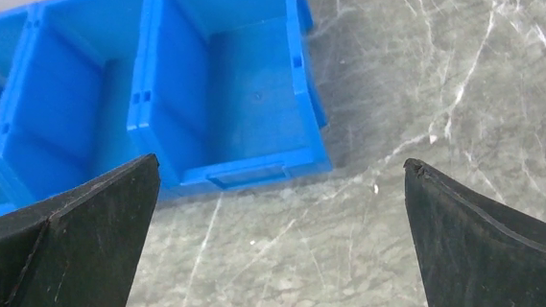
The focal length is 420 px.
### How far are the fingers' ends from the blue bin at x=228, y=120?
33.1 centimetres

